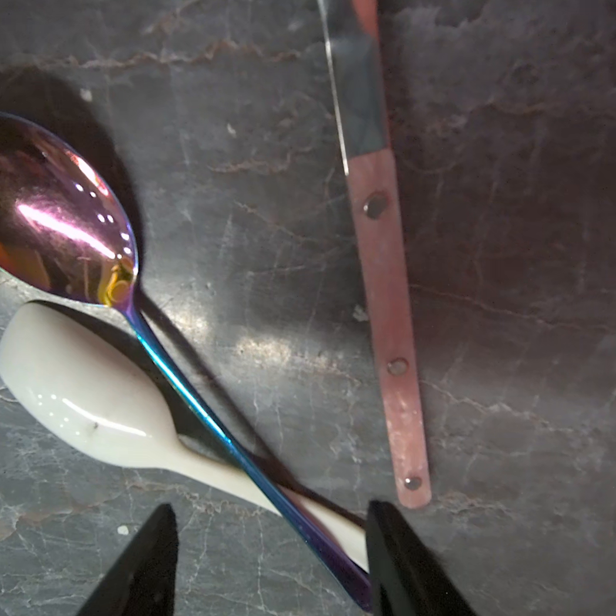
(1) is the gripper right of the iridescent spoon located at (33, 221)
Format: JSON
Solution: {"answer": true}
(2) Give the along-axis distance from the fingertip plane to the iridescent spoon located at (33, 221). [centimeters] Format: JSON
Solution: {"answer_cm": 4}
